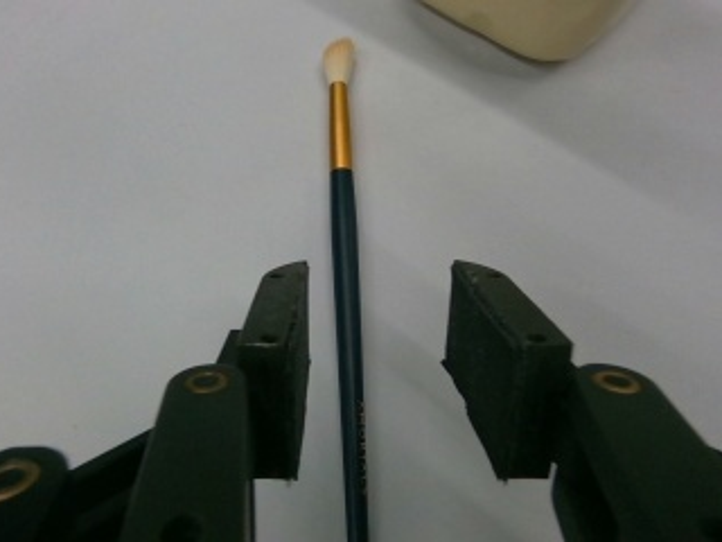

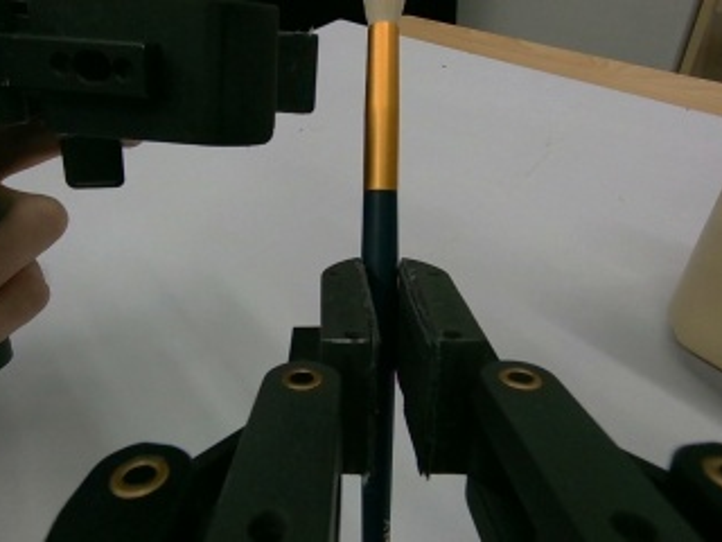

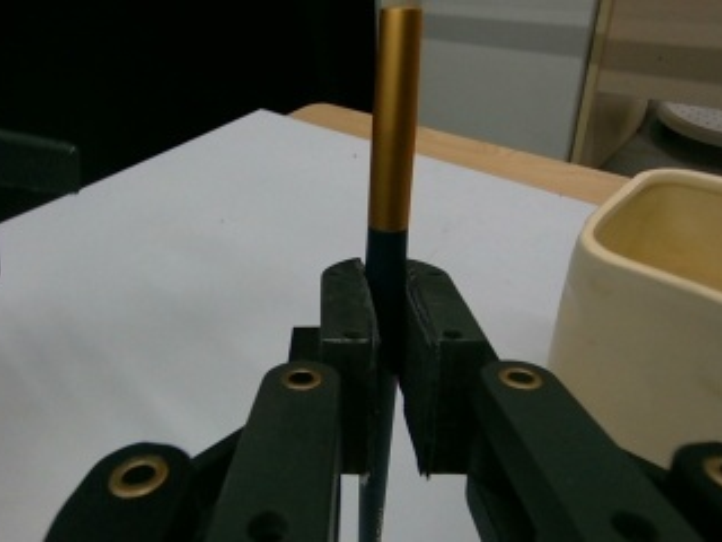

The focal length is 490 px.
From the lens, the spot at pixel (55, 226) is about 44.4 centimeters away.
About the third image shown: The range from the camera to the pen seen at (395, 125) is 8.3 centimeters.
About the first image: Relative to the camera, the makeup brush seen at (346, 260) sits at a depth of 14.4 centimeters.
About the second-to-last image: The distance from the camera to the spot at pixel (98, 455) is 21.3 centimeters.
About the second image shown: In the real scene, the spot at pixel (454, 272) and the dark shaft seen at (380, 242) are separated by 19.2 centimeters, point to point.
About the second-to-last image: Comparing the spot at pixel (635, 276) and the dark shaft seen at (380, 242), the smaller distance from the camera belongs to the dark shaft seen at (380, 242).
